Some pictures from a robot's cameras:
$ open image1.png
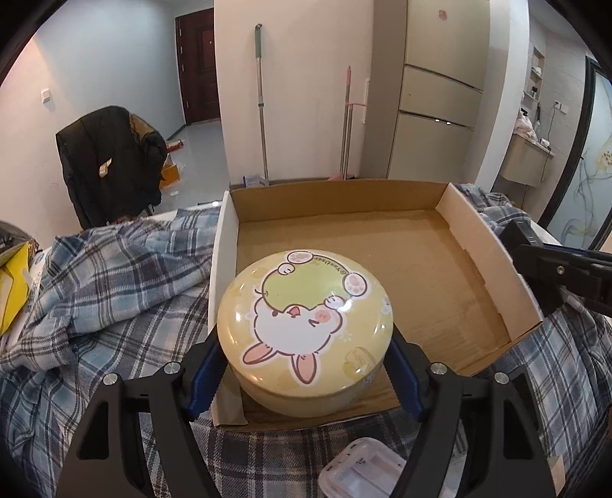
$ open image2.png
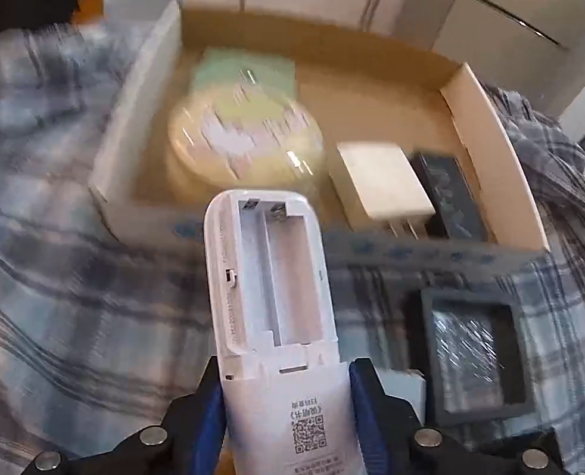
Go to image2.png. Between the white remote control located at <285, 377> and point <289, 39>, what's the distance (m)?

Roughly 0.249m.

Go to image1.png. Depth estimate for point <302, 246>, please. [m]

Roughly 0.207m.

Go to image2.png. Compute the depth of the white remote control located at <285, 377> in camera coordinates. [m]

Roughly 0.096m.

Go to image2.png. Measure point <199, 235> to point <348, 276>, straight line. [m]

Roughly 0.078m.

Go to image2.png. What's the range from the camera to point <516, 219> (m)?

Roughly 0.207m.

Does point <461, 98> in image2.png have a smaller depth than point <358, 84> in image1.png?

Yes.

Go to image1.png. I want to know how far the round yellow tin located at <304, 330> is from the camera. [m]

Roughly 0.078m.

